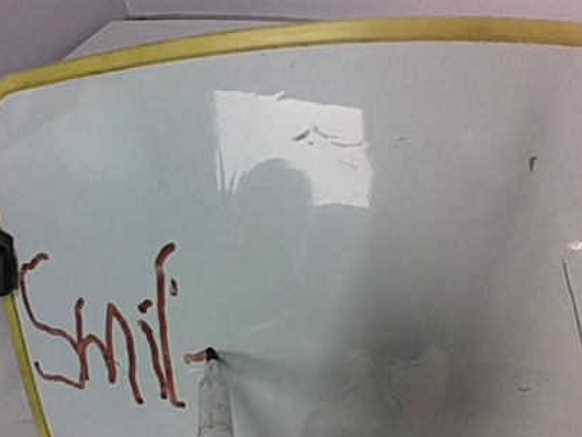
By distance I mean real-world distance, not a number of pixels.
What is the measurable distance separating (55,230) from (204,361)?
62 mm

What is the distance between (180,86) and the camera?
0.122 m

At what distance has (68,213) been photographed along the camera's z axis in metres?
0.138

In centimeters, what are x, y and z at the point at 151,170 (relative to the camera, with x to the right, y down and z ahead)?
(-3.7, -1.3, 12.9)

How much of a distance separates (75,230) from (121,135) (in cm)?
3.4

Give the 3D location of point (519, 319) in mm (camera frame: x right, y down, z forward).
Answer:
(59, 24, 117)

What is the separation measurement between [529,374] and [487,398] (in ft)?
0.044

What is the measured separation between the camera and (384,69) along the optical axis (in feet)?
0.362

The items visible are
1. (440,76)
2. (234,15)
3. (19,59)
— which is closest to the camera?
(440,76)

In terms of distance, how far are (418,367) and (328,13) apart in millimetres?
551

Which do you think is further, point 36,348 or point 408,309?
point 36,348

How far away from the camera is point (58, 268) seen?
0.144 metres

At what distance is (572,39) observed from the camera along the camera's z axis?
98 millimetres

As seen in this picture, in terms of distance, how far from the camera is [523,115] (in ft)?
0.347

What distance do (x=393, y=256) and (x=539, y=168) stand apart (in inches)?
1.66

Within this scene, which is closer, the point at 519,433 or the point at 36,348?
the point at 519,433

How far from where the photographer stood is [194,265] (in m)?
0.133

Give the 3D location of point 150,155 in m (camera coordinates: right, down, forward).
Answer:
(-0.037, -0.017, 0.128)

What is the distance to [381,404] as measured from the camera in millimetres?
130

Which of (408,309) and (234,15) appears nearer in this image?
(408,309)

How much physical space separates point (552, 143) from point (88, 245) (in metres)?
0.129

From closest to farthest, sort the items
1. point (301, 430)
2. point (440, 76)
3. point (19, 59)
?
1. point (440, 76)
2. point (301, 430)
3. point (19, 59)

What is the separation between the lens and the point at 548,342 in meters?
0.116
